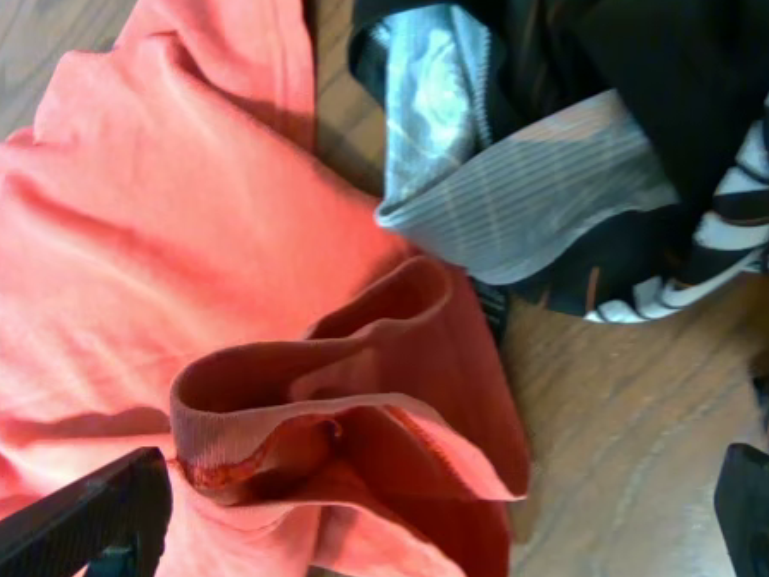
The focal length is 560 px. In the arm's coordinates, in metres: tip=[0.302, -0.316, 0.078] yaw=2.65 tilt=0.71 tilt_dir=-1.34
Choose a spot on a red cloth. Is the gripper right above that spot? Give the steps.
Red cloth: at (153, 239)
Where the gripper would land: (581, 422)
Error right in the picture ≈ -0.218 m
Error up in the picture ≈ 0.073 m
Picture right, in the arm's axes = (cos(yaw), sin(yaw)) = (cos(2.65), sin(2.65)) = (-0.882, 0.472)
Picture up, in the arm's axes = (-sin(yaw), cos(yaw)) = (-0.472, -0.882)
Move = error right × picture right + error up × picture up = -0.218 × (-0.882, 0.472) + 0.073 × (-0.472, -0.882) = (0.158, -0.167) m
Goal = tip + move = (0.302, -0.316) + (0.158, -0.167) = (0.460, -0.483) m
Distance to move = √(0.158² + (-0.167)²) = 0.230 m
Lined up (within 0.02 m)? 0.230 ≥ 0.02, so no
